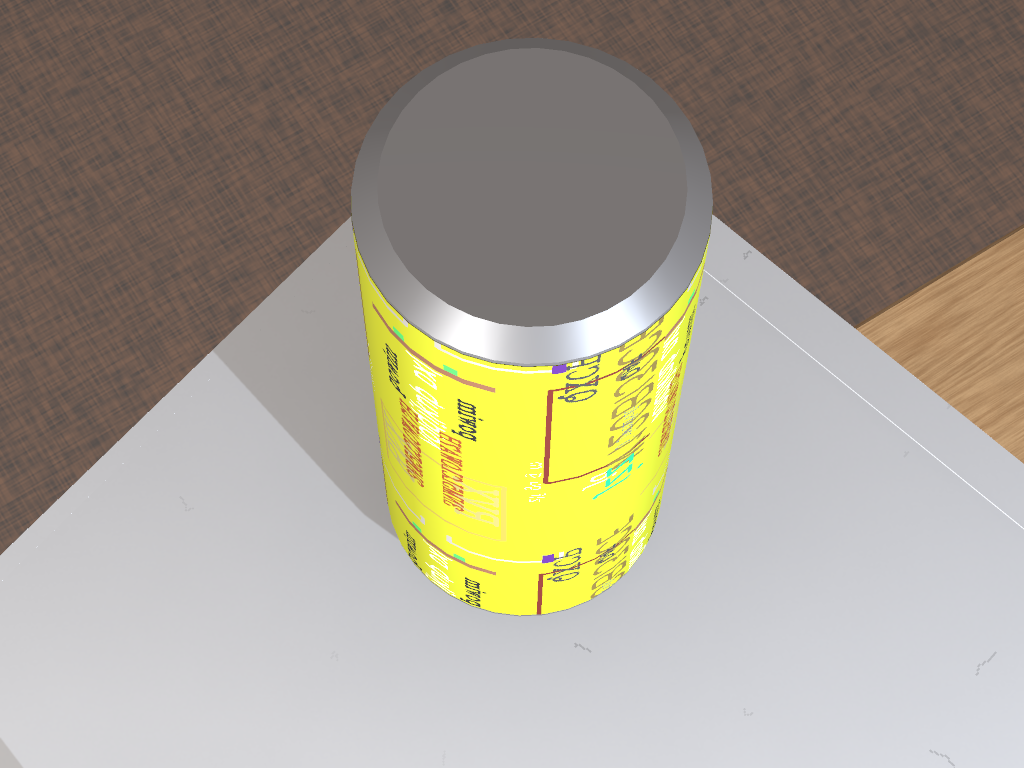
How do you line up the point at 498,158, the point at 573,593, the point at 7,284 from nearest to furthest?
1. the point at 498,158
2. the point at 573,593
3. the point at 7,284

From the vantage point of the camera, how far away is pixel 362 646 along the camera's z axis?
476 millimetres

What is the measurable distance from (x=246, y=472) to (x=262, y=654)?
0.121 ft

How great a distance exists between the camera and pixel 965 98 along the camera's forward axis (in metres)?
1.800

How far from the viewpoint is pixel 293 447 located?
490 millimetres

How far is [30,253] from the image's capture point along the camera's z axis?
1.751 meters

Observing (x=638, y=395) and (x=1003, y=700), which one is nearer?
(x=638, y=395)

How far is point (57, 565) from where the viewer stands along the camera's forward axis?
1.579 feet

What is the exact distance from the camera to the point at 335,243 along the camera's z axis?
19.95 inches

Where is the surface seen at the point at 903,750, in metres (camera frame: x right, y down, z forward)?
(0.073, 0.069, 0.469)

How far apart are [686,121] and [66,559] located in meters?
0.173

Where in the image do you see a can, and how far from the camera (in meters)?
[528,314], 0.355 meters

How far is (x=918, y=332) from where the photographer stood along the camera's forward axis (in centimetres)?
101.2

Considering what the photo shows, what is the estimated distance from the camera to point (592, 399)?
1.227 ft

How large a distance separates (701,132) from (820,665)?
133.6 centimetres

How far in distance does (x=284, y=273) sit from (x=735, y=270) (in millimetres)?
1259

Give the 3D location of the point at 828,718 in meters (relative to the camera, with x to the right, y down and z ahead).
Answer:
(0.059, 0.063, 0.471)

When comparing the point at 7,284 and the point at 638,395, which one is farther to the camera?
the point at 7,284
